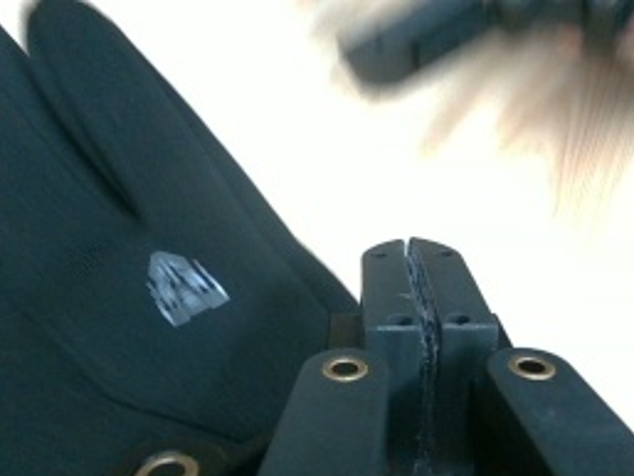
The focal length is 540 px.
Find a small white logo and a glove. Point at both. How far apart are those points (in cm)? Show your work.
Small white logo: pixel (186, 292), depth ≈ 13.8 cm
Glove: pixel (92, 299), depth ≈ 12.9 cm
Gap in the image plane ≈ 2.0 cm
Depth gap = 13.8 - 12.9 = 0.9 cm
Total distance = √(gap in the image plane² + depth gap²) = √(2.0² + 0.9²) = 2.2 cm
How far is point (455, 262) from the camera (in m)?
0.104
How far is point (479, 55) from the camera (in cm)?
21.7
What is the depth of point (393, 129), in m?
0.183
